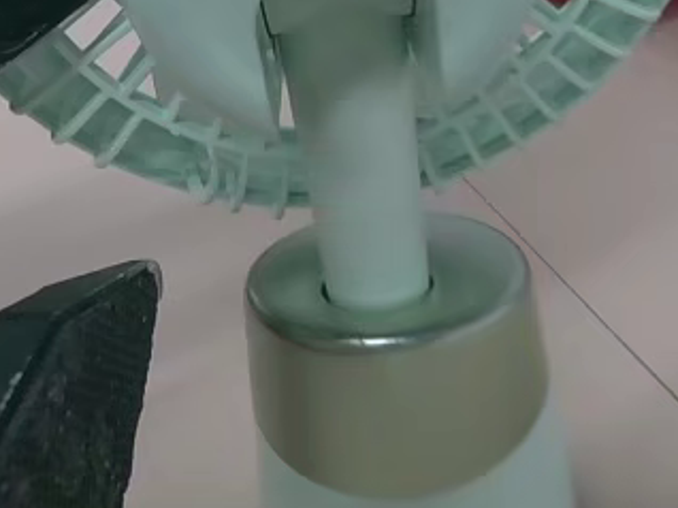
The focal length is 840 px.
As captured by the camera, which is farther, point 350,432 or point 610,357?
point 610,357

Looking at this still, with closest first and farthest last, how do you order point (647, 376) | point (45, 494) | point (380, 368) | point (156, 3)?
point (45, 494)
point (156, 3)
point (380, 368)
point (647, 376)

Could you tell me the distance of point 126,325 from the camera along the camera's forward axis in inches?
3.57

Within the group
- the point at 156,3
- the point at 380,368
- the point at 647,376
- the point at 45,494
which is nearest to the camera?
the point at 45,494

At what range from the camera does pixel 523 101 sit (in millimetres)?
161

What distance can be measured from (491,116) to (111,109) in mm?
71

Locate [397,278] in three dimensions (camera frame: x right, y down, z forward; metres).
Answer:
(0.011, 0.004, 0.154)

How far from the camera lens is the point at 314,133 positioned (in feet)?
0.428

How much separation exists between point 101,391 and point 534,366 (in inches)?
4.27

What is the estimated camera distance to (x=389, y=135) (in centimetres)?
12.9

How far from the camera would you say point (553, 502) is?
0.192m

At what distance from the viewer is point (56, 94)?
0.138 metres

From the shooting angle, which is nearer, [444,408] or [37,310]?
[37,310]

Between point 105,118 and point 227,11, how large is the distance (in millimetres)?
59

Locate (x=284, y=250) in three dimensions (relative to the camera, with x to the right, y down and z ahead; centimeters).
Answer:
(-1.2, -0.1, 17.9)

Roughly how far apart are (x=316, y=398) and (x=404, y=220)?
0.129 feet

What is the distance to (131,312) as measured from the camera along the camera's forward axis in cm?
9.2

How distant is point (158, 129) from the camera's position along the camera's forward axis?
0.153 meters

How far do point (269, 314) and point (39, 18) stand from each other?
2.70 inches

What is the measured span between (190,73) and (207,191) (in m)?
0.065

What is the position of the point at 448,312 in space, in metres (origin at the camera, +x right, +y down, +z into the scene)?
(0.020, 0.011, 0.155)

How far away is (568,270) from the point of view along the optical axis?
0.306 m

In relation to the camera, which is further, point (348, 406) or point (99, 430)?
point (348, 406)
